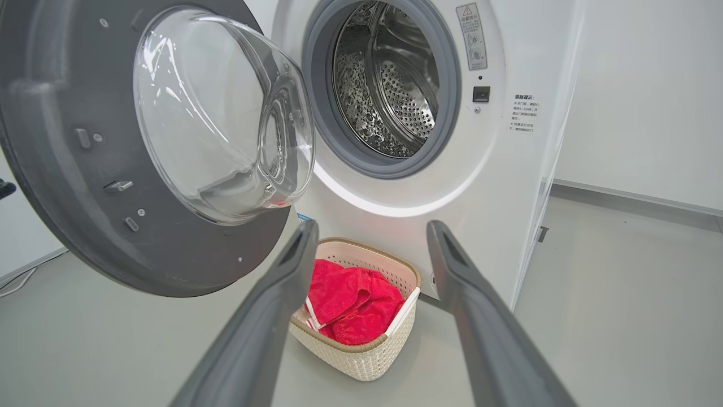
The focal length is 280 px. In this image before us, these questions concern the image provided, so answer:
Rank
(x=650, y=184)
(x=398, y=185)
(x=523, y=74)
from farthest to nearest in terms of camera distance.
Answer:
1. (x=650, y=184)
2. (x=398, y=185)
3. (x=523, y=74)

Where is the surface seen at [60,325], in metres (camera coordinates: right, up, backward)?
(-0.786, -0.326, -0.690)

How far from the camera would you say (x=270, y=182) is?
37.6 cm

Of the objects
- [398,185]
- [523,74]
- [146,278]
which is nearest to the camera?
[146,278]

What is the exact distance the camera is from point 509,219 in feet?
1.348

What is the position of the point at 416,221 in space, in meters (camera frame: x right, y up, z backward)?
(0.107, -0.037, -0.522)

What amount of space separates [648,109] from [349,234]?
823 mm

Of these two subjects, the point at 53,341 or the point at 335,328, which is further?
the point at 53,341

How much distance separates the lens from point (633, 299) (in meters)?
0.576

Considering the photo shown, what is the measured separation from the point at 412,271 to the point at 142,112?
468 mm

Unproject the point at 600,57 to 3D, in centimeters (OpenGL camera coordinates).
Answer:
(61.5, 36.7, -68.3)

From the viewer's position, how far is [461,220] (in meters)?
0.461

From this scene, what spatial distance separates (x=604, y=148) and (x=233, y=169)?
97.3cm

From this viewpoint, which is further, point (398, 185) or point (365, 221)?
point (365, 221)

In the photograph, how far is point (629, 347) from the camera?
493 mm

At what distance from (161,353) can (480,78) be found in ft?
2.629

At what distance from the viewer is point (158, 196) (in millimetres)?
263

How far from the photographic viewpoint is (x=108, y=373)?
0.560 m

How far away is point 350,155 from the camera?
1.899 feet

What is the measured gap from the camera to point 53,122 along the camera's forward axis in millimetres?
184

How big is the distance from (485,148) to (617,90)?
612mm

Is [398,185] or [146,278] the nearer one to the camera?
[146,278]

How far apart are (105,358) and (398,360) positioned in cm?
64.7
